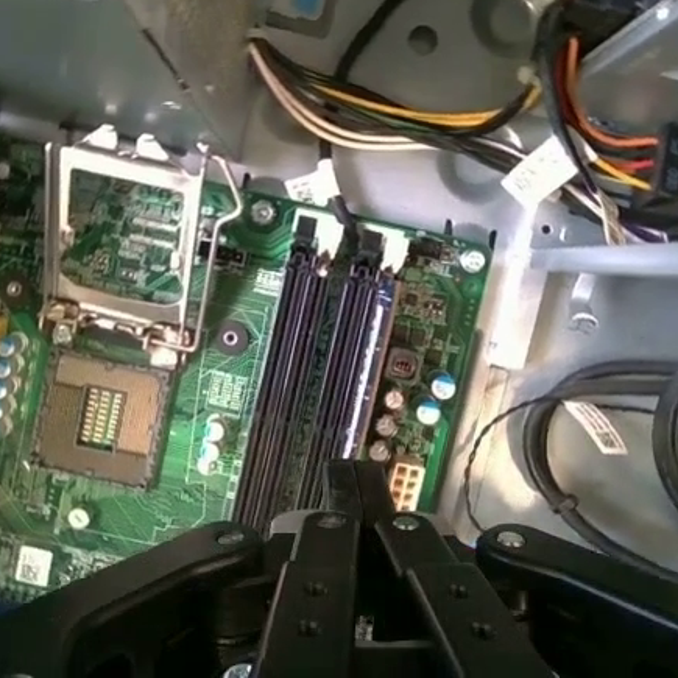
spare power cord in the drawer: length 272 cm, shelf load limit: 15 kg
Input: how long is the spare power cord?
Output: 272 cm
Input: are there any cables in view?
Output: yes, there are several cables on the right and along the top.
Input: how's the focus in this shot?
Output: a bit soft
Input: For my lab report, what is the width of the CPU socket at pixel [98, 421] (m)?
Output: 0.041
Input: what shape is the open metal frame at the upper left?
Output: it's a roughly rectangular frame with an open middle.
